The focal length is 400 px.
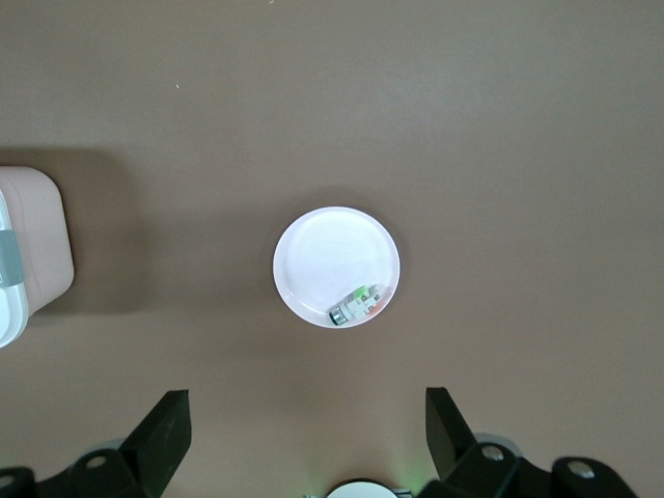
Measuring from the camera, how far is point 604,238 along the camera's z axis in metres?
0.577

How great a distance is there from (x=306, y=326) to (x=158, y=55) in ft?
1.437

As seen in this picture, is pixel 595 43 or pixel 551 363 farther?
pixel 551 363

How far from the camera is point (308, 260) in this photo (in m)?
0.596

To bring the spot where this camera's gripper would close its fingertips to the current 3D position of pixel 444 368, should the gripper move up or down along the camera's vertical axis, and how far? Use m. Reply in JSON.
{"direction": "down", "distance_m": 0.128}

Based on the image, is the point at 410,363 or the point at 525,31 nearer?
the point at 525,31

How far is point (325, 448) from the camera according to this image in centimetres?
68.3

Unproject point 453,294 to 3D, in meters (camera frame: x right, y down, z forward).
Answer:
(0.181, 0.066, 0.606)

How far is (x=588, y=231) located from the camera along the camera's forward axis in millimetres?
576

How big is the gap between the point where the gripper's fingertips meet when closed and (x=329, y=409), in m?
0.539

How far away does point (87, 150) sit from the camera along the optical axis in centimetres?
57.2

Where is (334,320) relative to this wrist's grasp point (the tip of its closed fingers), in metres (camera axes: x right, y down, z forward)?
(0.011, 0.043, 0.430)

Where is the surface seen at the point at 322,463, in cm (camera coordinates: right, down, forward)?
(-2.1, 36.8, 69.1)

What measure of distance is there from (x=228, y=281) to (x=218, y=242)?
63 millimetres

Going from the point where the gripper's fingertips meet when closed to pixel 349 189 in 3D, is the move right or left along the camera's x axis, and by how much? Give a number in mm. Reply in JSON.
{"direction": "right", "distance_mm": 32}

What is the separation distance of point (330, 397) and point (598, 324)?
1.421 feet

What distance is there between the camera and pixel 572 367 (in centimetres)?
63.0

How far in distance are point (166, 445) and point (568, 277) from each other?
2.020ft

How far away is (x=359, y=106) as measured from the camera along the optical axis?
1.786 ft

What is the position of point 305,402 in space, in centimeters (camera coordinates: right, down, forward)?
(-4.7, 25.0, 66.1)

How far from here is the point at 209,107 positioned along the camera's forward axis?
55.2 centimetres

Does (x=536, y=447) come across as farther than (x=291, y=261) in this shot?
Yes

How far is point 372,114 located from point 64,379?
65.6 cm

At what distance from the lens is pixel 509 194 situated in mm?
567

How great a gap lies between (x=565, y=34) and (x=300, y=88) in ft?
1.153
